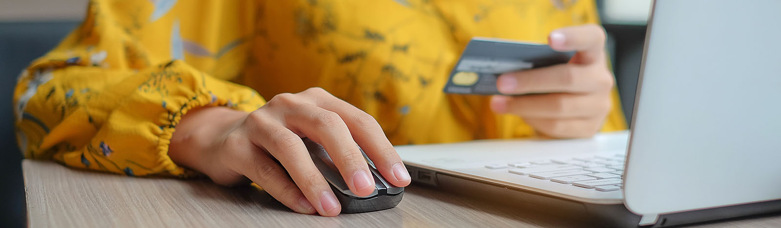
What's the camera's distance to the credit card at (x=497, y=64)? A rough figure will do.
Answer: 433 mm
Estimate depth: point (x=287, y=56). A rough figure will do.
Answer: 555 mm
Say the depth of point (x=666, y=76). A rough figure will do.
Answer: 223 mm
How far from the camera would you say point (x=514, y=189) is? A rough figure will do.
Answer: 272 mm
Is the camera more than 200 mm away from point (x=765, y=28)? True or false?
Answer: True
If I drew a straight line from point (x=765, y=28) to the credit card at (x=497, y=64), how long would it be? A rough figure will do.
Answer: 206 mm
